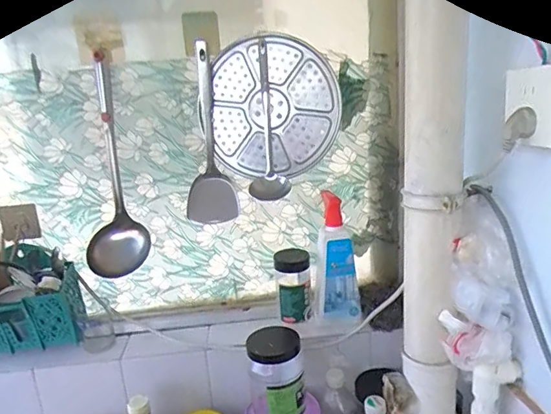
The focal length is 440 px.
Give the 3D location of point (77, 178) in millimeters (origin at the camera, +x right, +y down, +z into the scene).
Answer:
(-352, -50, 788)

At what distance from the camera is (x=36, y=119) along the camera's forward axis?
0.769 m

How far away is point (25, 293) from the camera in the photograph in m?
0.726

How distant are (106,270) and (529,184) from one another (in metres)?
0.630

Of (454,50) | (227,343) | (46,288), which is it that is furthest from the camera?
(227,343)

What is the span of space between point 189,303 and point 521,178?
604 mm

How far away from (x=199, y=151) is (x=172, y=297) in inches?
11.26

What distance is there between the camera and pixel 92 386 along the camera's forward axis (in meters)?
0.845

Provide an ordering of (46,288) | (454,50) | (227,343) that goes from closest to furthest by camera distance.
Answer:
1. (454,50)
2. (46,288)
3. (227,343)

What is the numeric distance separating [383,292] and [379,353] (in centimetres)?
11.0

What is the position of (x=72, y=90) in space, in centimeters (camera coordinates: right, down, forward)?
(-34.5, -19.9, 75.3)

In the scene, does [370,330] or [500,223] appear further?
[370,330]

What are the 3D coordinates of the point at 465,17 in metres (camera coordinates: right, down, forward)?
(0.230, -0.230, 0.536)

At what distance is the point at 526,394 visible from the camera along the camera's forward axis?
59.0cm

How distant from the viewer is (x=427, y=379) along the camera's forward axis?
2.132 ft

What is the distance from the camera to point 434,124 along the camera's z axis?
558mm

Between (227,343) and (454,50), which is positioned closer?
(454,50)

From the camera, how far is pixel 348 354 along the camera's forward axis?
0.800 meters

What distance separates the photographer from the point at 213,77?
76.4 centimetres

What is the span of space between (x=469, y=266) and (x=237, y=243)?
0.418 metres

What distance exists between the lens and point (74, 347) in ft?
2.600

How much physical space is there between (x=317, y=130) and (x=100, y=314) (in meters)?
0.521

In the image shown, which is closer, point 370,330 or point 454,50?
point 454,50
